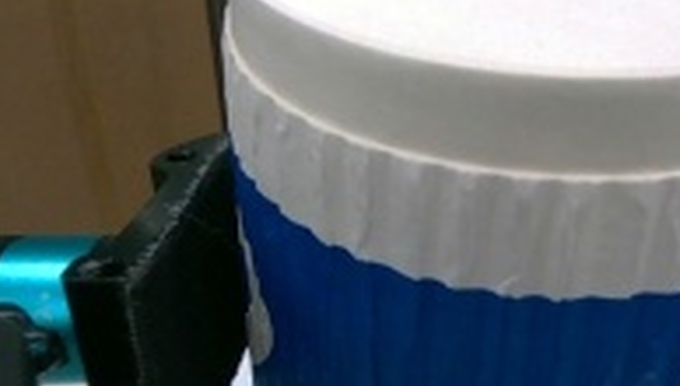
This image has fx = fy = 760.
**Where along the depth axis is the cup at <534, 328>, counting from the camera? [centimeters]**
6.5

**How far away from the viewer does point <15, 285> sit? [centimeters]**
8.9

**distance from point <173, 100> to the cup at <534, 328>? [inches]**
86.3

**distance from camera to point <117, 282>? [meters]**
0.078

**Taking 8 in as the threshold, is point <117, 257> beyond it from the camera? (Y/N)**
N

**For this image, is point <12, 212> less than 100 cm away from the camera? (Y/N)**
N

